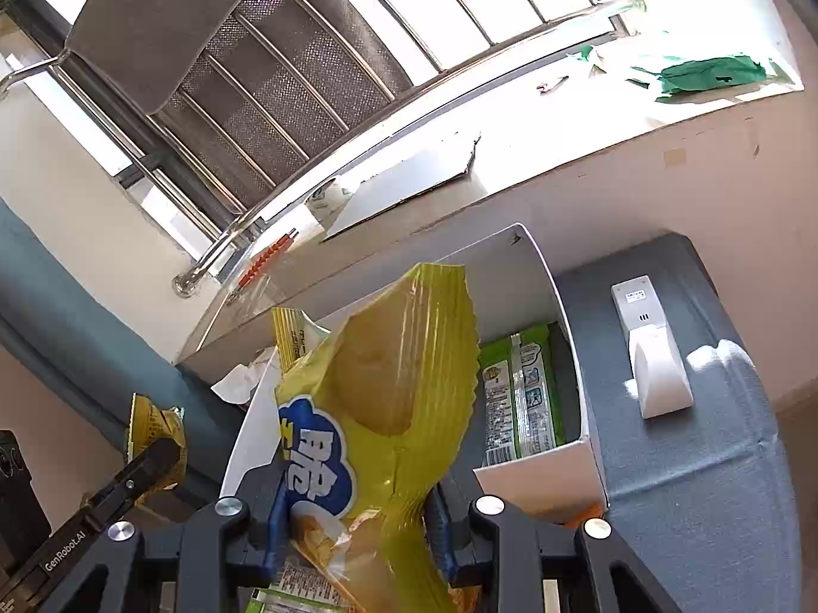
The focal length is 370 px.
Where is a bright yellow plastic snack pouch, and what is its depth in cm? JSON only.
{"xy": [377, 408], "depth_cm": 8.0}
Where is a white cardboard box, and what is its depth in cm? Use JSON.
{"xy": [512, 289], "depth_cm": 30.6}
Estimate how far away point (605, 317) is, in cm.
29.2
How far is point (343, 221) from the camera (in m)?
0.58
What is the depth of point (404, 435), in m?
0.08
